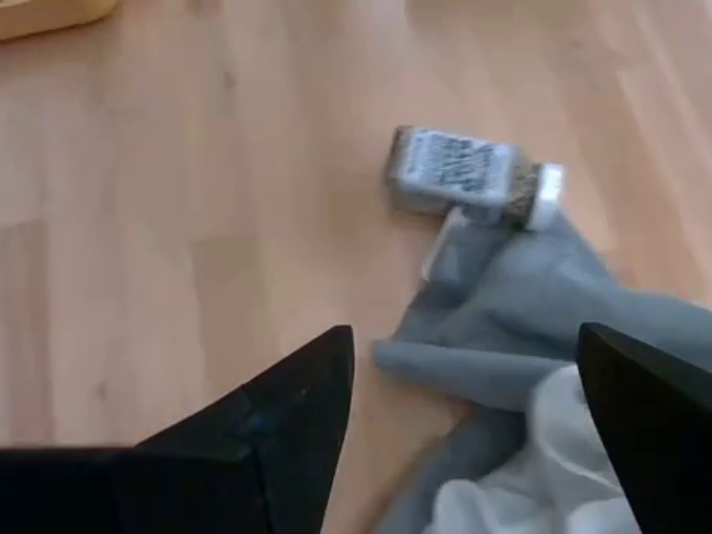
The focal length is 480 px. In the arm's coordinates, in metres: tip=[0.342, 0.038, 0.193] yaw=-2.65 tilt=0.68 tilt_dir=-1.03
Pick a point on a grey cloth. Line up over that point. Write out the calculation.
Grey cloth: at (549, 291)
Spot straight below the gripper: (447, 393)
Offset right in the picture ~ 0.052 m
Offset up in the picture ~ 0.049 m
Picture right, in the arm's axes = (cos(yaw), sin(yaw)) = (cos(-2.65), sin(-2.65)) = (-0.882, -0.472)
Picture up, in the arm's axes = (-sin(yaw), cos(yaw)) = (0.472, -0.882)
Move = offset right * picture right + offset up * picture up = 0.052 * (-0.882, -0.472) + 0.049 * (0.472, -0.882) = (-0.023, -0.068) m
Goal = tip + move = (0.342, 0.038) + (-0.023, -0.068) = (0.319, -0.030) m
Distance to move = sqrt((-0.023)**2 + (-0.068)**2) = 0.072 m
Lined up before the move (within 0.02 m)? 0.072 >= 0.02, so no
